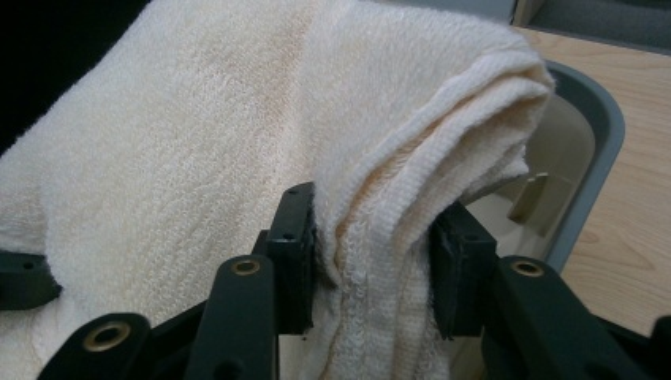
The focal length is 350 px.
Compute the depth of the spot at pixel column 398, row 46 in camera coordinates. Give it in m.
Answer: Somewhere near 0.073 m.
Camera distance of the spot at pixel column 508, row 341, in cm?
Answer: Depth: 6.3 cm.
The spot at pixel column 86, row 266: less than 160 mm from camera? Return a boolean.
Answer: true
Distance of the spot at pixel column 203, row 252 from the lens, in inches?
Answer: Somewhere near 3.8 in.
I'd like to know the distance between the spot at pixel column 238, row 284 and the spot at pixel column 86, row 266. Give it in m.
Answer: Best guess: 0.077 m.
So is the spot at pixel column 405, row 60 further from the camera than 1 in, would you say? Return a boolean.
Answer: true
